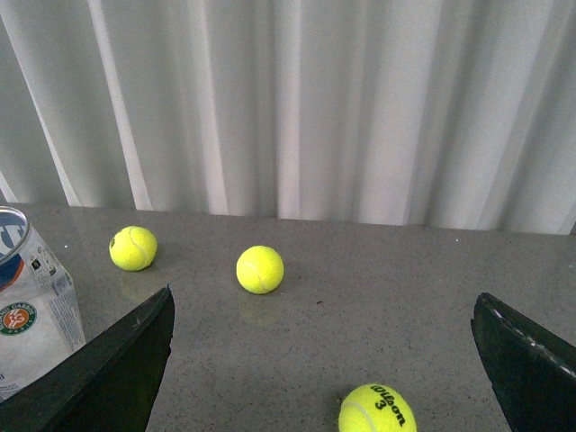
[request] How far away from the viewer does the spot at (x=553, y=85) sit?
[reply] Approx. 57.2 centimeters
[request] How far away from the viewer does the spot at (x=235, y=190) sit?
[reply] Approx. 69.8 centimeters
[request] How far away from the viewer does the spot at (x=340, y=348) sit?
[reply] Approx. 43.7 centimeters
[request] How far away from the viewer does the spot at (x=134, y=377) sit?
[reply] Approx. 7.9 centimeters
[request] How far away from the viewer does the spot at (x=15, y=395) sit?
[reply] Approx. 6.3 centimeters
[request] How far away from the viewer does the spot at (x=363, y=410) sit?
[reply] Approx. 30.7 centimeters
